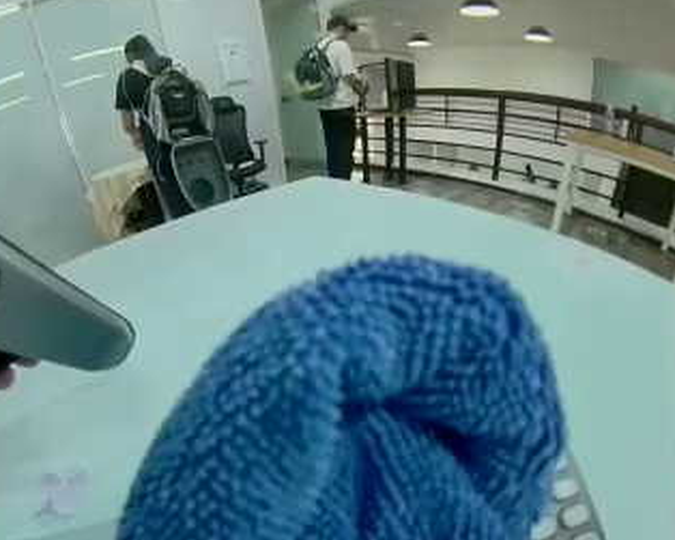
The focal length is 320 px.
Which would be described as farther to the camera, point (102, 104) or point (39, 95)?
point (102, 104)

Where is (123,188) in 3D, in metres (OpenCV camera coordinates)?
(-1.303, -0.576, 1.770)

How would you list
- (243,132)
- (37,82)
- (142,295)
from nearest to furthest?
(142,295)
(37,82)
(243,132)

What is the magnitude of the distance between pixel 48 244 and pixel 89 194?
578 millimetres

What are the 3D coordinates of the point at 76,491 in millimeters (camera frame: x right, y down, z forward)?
(-149, 127, 119)

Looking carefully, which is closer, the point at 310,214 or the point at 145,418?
the point at 145,418

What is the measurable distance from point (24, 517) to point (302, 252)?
1.213 feet

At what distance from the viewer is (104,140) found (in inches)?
91.65

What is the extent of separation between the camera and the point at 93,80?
2.129 m

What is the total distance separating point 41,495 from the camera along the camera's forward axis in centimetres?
11.1

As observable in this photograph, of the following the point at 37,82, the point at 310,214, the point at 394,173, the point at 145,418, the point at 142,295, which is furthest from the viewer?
the point at 394,173

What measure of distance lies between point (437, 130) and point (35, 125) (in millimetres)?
3936

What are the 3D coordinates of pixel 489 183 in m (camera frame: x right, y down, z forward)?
(1.537, -0.888, 3.337)

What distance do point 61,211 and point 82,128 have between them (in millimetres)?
751

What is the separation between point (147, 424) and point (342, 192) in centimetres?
53.0

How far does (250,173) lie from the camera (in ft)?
9.466

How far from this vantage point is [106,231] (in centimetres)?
199.5

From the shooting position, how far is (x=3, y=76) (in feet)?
5.150

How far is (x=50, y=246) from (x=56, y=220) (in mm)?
242

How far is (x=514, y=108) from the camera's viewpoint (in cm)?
327.9

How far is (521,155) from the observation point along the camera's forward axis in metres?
3.311

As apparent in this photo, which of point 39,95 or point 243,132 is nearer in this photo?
point 39,95

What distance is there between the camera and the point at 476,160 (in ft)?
11.744
